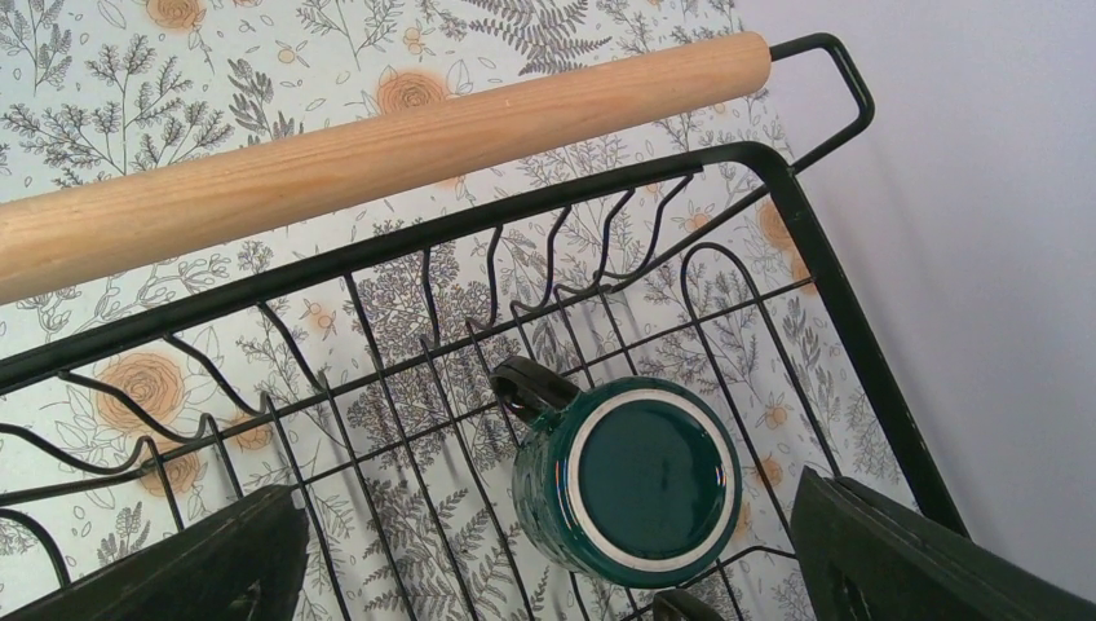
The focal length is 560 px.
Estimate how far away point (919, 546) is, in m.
0.069
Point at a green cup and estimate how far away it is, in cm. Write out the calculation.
Pixel: (626, 465)
Endpoints: (595, 574), (625, 377)
Size in pixels = √((625 − 595)² + (574 − 377)²) = 199 px
Physical size ≈ 7.6 cm
Distance = focal length × physical size / size in pixels = 560 × 7.6 / 199 = 21.4 cm
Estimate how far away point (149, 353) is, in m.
0.281
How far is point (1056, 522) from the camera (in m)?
0.309
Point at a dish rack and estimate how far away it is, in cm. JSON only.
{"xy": [587, 349], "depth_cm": 34.2}
